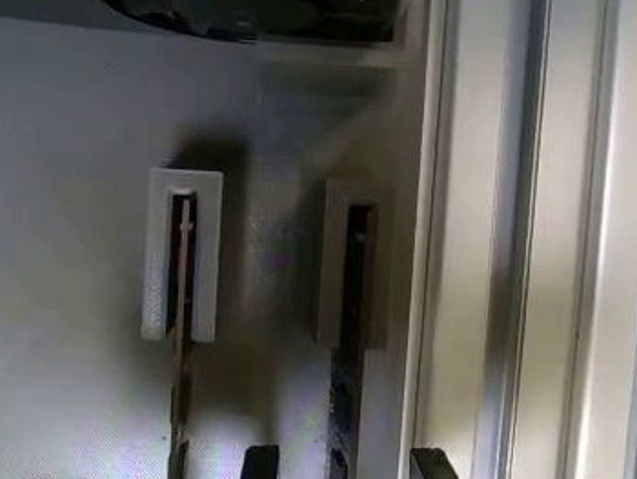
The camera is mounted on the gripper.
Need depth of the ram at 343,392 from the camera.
Approximately 0.166 metres.
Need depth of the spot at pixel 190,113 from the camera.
Approximately 0.164 metres.
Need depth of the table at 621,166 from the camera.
Approximately 0.180 metres.
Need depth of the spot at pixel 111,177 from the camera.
Approximately 0.163 metres.
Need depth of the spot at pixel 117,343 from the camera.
Approximately 0.166 metres.
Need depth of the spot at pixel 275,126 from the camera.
Approximately 0.166 metres.
